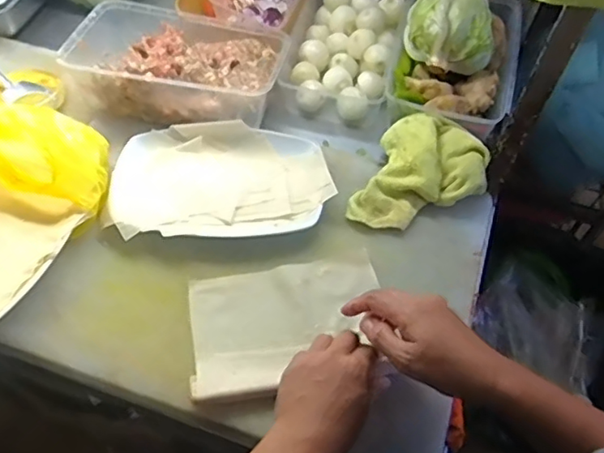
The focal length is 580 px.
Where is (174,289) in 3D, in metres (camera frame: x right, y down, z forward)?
(-0.138, 0.068, 0.630)

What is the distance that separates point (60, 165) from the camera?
631 millimetres

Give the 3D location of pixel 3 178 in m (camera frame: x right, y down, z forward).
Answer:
(-0.332, -0.053, 0.649)

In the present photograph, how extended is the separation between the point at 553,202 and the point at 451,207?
69.6 centimetres

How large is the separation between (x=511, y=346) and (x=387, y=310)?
0.625 meters

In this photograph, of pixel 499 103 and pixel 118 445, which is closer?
pixel 499 103

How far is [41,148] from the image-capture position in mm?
628

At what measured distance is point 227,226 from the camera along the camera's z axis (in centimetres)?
65.7

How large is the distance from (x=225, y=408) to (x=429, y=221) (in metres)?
0.311

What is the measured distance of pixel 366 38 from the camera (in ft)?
2.614

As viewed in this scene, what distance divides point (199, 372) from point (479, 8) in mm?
549

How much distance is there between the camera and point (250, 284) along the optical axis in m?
0.639

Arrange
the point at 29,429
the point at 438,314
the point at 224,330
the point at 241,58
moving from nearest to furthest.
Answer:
1. the point at 438,314
2. the point at 224,330
3. the point at 241,58
4. the point at 29,429

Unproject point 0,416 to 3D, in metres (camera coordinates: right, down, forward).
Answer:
(-0.685, 0.431, 1.333)

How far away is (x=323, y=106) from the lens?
77.8 cm

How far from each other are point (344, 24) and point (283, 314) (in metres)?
0.451

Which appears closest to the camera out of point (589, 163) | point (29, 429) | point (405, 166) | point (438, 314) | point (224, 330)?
point (438, 314)

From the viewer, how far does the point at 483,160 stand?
2.193ft

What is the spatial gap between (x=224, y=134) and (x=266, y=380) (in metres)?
0.318

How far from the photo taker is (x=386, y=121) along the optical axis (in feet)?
2.495

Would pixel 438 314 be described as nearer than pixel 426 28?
Yes

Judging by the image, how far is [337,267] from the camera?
642 mm

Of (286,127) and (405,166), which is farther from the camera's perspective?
(286,127)
